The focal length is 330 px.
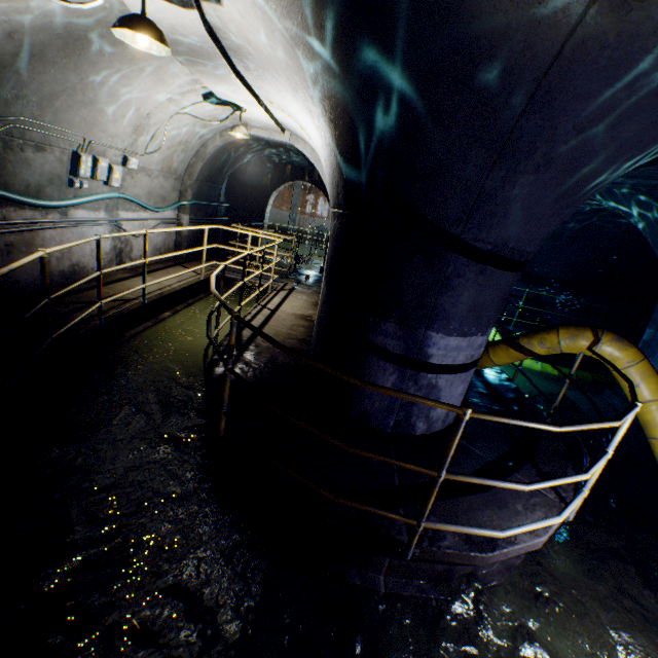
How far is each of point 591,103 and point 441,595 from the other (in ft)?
13.0

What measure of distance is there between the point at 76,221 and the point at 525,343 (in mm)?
7732

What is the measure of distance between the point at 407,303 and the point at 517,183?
133cm

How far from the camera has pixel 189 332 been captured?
7.48 metres

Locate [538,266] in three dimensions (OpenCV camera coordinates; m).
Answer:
(7.08, -2.10, 11.13)

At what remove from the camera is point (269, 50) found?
3240mm

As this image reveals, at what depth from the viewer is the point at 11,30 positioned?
11.3ft

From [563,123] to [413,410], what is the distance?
2.82 m

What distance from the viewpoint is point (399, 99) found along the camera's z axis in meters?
2.46

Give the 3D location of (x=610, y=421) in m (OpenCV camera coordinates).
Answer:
(2.01, 0.66, 2.35)

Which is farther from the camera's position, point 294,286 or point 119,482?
point 294,286

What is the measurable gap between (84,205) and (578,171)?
7.34 m

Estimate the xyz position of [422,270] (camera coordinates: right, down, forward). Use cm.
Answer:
(89, -55, 314)

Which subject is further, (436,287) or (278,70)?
(278,70)

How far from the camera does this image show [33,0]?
327 cm

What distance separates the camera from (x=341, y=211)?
363 centimetres

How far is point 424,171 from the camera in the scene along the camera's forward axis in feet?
8.94

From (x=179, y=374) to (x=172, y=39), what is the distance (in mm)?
4752

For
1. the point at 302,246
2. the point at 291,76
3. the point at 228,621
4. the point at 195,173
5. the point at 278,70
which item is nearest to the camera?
the point at 228,621

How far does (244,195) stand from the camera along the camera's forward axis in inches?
595

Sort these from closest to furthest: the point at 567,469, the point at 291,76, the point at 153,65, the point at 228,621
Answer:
1. the point at 228,621
2. the point at 291,76
3. the point at 567,469
4. the point at 153,65

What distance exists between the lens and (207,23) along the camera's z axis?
362cm

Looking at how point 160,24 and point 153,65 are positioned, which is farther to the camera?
point 153,65
